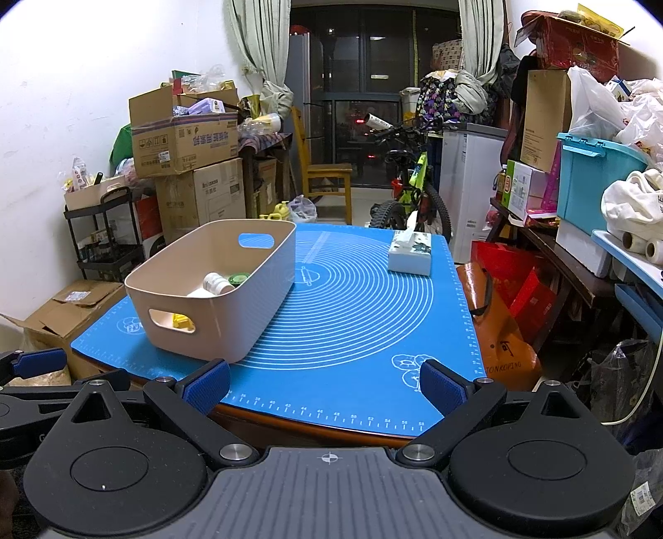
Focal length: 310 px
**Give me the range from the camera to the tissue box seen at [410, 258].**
around 62.5 centimeters

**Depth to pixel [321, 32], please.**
around 254.8 centimeters

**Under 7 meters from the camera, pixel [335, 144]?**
yes

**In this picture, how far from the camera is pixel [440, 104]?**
around 187.1 centimeters

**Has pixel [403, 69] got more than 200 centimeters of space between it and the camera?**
yes

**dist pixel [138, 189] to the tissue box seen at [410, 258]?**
around 125.4 centimeters

